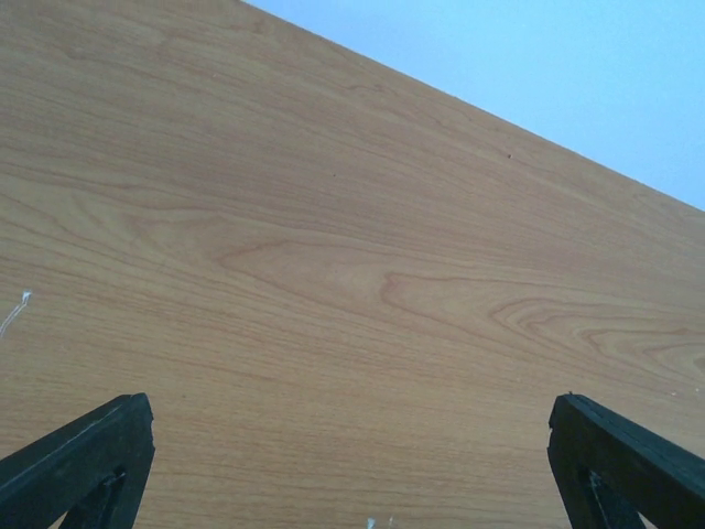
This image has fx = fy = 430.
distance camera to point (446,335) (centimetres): 29.7
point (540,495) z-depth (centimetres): 28.2
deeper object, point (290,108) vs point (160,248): point (290,108)
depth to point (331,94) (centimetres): 33.3
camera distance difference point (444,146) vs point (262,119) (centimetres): 6.4
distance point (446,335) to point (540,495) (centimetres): 12.1
